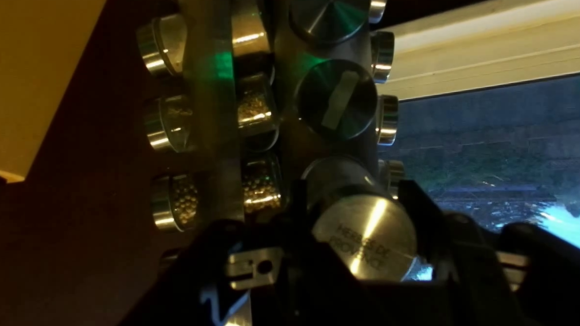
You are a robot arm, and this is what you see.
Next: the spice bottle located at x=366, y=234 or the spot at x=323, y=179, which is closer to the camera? Of the spice bottle located at x=366, y=234 and the spot at x=323, y=179, nearest the camera position is the spice bottle located at x=366, y=234.
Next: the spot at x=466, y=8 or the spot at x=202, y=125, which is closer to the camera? Of the spot at x=466, y=8 and the spot at x=202, y=125, nearest the camera position is the spot at x=202, y=125.
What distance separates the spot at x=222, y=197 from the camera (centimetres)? The picture puts the spot at x=222, y=197 at a depth of 23.2 cm.
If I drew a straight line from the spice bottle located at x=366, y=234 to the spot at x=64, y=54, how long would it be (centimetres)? As the crow flies, the spice bottle located at x=366, y=234 to the spot at x=64, y=54 is 19.4 cm.
